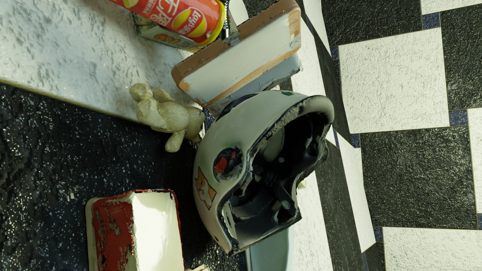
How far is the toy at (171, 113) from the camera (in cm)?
49.2
